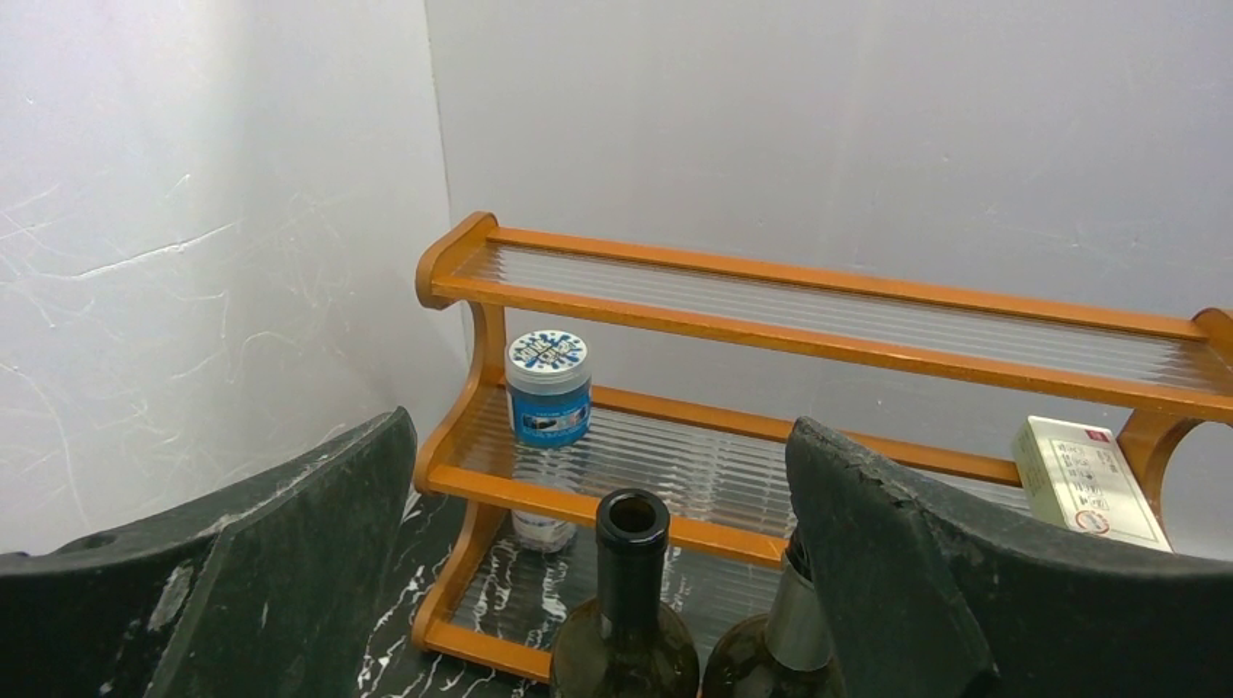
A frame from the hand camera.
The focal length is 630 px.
Operator: will need to grip the blue-labelled jar near <545, 356>, how wide is it
(1) 1.0 inches (2) 1.5 inches (3) 0.6 inches (4) 2.4 inches
Robot: (4) 2.4 inches
Operator: How big is the blue-labelled jar near <545, 356> along its longest side?
(1) 3.5 inches (2) 14.1 inches (3) 7.0 inches
Robot: (1) 3.5 inches
Operator: What's the z-distance of the dark bottle near <623, 646> from the camera?
(1) 43.9 inches (2) 10.9 inches (3) 21.8 inches
Robot: (2) 10.9 inches
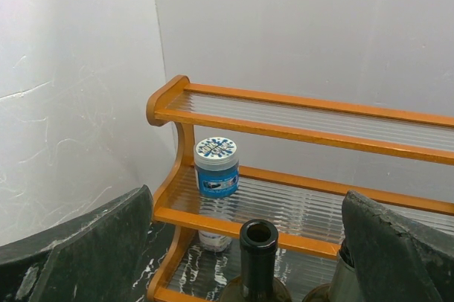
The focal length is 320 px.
Operator: What's the z-distance of the blue-labelled jar near <216, 148> from the camera?
(1) 4.2 inches (2) 8.7 inches (3) 17.9 inches (4) 2.0 inches
Robot: (3) 17.9 inches
